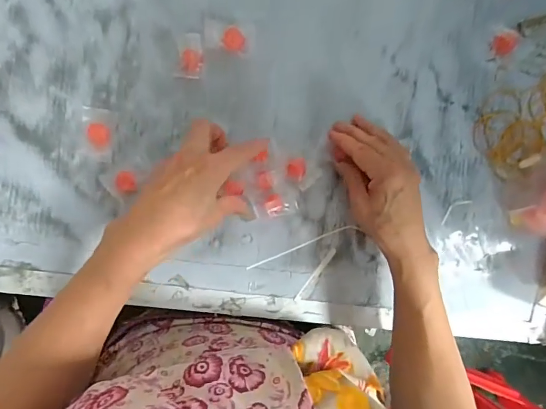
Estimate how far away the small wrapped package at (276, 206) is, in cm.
39.8
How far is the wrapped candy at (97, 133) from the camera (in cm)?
37.8
